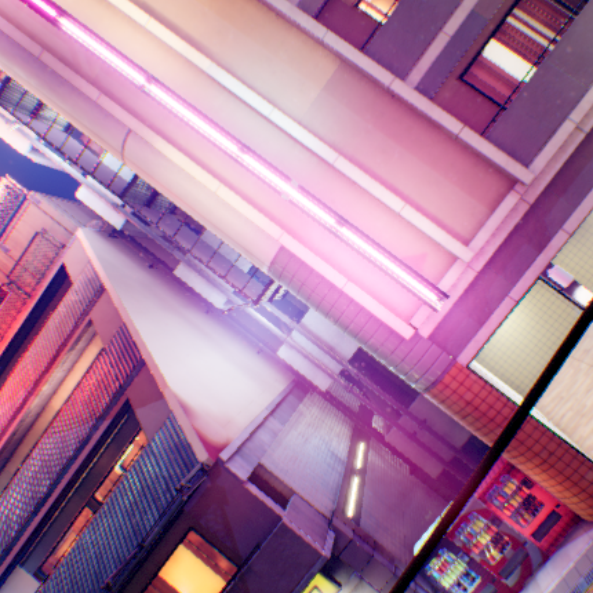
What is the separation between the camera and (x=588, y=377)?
508 inches

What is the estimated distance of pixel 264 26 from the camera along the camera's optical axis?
9.84m

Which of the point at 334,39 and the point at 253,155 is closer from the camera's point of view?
the point at 253,155

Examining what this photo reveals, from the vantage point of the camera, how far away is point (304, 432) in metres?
13.5

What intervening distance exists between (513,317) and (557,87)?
941 centimetres

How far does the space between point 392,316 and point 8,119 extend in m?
15.8

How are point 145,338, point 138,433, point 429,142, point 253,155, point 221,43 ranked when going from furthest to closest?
point 138,433
point 145,338
point 221,43
point 429,142
point 253,155

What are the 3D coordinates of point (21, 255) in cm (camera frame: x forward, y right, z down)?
(1862, -1085, -164)

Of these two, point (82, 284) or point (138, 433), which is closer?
point (138, 433)

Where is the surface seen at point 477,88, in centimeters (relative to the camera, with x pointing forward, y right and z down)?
(1029, 442, -504)

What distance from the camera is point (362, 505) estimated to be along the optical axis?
11702 millimetres

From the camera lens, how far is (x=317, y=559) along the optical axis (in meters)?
9.17

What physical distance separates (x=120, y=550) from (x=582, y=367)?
14001mm

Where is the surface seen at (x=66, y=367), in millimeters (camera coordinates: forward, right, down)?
(15891, -7757, 2414)

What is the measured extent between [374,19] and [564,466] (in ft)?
36.5

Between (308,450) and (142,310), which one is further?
(142,310)

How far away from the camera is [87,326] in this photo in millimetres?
14744

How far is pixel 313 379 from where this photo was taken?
15.0 meters

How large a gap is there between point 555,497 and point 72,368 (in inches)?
602

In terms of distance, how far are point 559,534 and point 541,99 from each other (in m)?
9.44

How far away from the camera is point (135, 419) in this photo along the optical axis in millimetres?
13374

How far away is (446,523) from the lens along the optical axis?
1.50 meters

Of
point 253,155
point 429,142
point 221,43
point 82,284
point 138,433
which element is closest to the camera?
point 253,155
